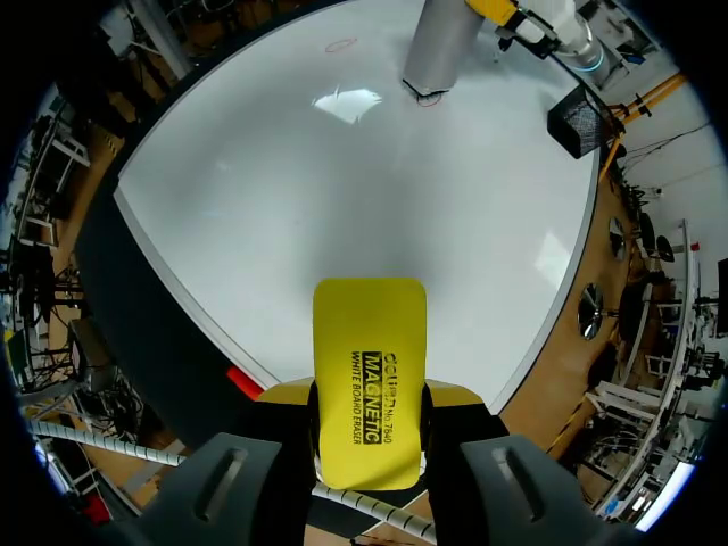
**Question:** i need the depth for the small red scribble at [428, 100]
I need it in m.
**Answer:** 0.217

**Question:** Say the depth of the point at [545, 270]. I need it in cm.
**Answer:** 21.4

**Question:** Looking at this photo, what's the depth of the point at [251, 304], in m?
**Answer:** 0.191

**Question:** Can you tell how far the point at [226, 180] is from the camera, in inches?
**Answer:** 7.7

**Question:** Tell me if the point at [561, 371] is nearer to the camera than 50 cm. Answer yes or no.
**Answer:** Yes.

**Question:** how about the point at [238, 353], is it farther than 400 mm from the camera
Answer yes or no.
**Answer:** No.

